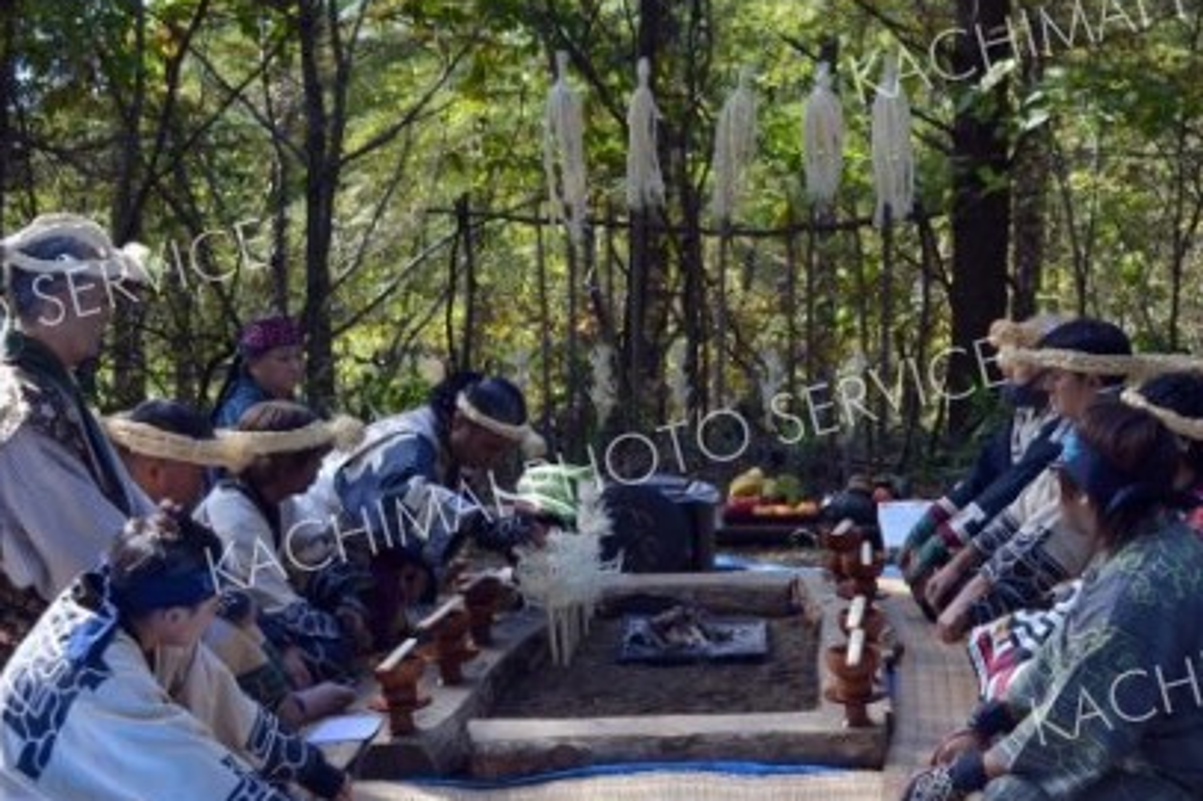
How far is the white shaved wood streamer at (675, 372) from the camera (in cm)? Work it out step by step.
Edge pixels: (674, 338), (680, 417)
Actual size ~ 35.7 cm
Apparent size = sqrt((680 - 674)**2 + (417 - 338)**2) = 79 px
Focal length ~ 1820 px
Distance from the camera = focal length * actual size / apparent size = 1820 * 35.7 / 79 = 822.5 cm
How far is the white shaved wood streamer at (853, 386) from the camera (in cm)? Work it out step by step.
Edge pixels: (852, 354), (852, 428)
Actual size ~ 32.9 cm
Apparent size = 428 - 354 = 74 px
Distance from the camera = focal length * actual size / apparent size = 1820 * 32.9 / 74 = 809.2 cm
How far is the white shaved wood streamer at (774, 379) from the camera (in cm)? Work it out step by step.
Edge pixels: (772, 349), (772, 410)
Actual size ~ 28.7 cm
Apparent size = 410 - 349 = 61 px
Distance from the camera = focal length * actual size / apparent size = 1820 * 28.7 / 61 = 856.3 cm
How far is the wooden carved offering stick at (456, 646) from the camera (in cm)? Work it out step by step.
Edge pixels: (445, 604), (463, 682)
Actual size ~ 21.8 cm
Apparent size = sqrt((463 - 445)**2 + (682 - 604)**2) = 80 px
Distance from the camera = focal length * actual size / apparent size = 1820 * 21.8 / 80 = 495.9 cm
